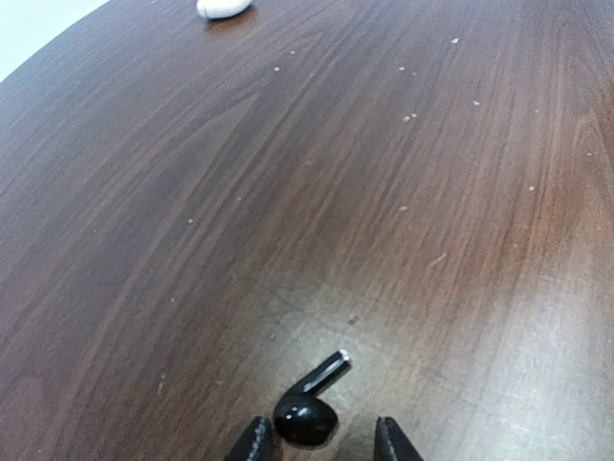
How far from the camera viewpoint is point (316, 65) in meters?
0.204

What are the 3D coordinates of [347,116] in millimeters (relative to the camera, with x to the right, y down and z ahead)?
(20, -57, 172)

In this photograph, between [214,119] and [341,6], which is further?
[341,6]

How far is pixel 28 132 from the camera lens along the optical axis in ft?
0.742

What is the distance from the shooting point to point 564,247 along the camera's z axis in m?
0.117

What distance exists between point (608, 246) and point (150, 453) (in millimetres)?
192

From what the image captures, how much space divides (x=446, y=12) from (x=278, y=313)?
27.2 cm

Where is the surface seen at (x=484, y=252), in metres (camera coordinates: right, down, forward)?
(0.066, 0.008, 0.121)

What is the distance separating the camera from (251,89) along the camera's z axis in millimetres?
196

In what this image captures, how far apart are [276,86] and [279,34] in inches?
2.91

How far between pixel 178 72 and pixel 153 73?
0.024m

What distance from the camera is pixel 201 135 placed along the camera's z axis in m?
0.178

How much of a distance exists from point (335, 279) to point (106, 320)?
91 millimetres

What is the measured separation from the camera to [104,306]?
12.8 cm

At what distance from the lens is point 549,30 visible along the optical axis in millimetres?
223

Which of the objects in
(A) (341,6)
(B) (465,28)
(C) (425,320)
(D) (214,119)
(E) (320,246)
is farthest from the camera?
(A) (341,6)

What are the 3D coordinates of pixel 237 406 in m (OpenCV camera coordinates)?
(-0.022, 0.055, 0.102)

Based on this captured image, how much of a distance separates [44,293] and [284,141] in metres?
0.137

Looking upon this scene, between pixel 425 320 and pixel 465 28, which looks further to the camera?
pixel 465 28

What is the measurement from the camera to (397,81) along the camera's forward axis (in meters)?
0.185

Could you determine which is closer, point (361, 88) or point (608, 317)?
point (608, 317)

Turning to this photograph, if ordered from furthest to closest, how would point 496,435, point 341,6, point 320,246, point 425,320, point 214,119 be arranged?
point 341,6
point 214,119
point 320,246
point 425,320
point 496,435

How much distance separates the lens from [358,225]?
0.441ft
